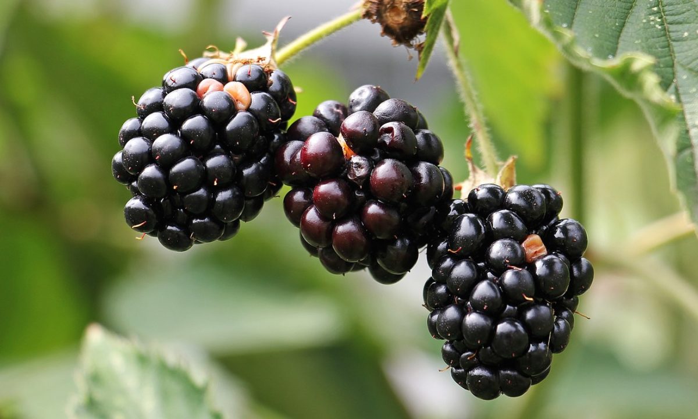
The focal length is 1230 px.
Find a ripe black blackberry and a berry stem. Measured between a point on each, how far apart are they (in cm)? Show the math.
Ripe black blackberry: pixel (505, 287), depth ≈ 13.2 cm
Berry stem: pixel (470, 98), depth ≈ 15.1 cm
Difference across the image ≈ 2.2 cm
Depth difference = 15.1 − 13.2 = 1.9 cm
Distance = √(difference across the image² + depth difference²) = √(2.2² + 1.9²) = 2.9 cm
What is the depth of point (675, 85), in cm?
13.1
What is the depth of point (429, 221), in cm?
14.0
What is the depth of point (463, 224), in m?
0.135
